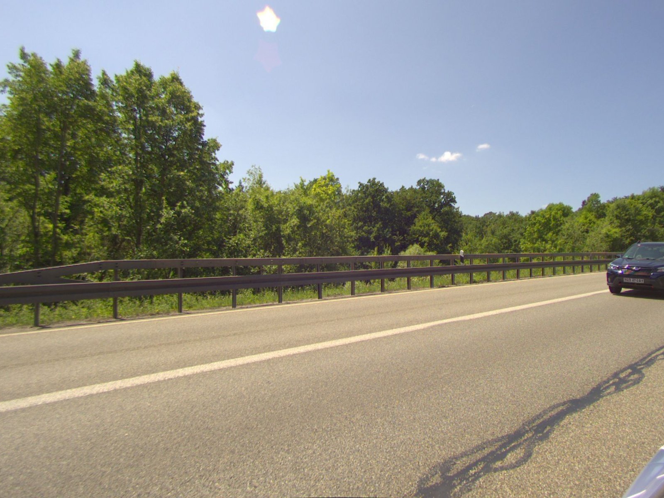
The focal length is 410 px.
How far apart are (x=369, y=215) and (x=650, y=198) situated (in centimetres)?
3999

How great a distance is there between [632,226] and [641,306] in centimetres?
4475

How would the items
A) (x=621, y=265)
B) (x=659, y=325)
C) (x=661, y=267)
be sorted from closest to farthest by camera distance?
(x=659, y=325) < (x=661, y=267) < (x=621, y=265)

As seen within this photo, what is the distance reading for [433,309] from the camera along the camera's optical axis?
31.3 ft

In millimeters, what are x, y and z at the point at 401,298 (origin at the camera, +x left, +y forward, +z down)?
(-1930, 11456, 1329)

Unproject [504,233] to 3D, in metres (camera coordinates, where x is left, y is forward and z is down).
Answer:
(-27.46, 64.79, -2.40)

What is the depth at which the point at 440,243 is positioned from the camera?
78240mm

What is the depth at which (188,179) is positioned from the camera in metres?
16.8

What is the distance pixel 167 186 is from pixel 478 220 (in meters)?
65.2

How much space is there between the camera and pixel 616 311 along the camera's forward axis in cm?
940

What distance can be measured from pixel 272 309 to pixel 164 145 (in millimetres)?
8857

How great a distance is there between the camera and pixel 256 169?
1167 inches

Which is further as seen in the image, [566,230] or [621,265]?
[566,230]

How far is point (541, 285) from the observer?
14.9m

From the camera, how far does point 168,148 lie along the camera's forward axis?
15093 mm

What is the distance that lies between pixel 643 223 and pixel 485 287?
46.0 m

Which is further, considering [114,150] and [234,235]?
[234,235]

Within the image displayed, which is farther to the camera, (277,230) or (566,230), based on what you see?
(566,230)

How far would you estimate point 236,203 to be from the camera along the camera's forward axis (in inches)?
887

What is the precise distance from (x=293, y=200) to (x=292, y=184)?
0.94 metres

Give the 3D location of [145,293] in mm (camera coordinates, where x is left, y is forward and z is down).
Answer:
(3902, 8724, 899)

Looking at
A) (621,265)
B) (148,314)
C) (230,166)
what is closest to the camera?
(148,314)

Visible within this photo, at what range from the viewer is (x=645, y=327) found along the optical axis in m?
7.54
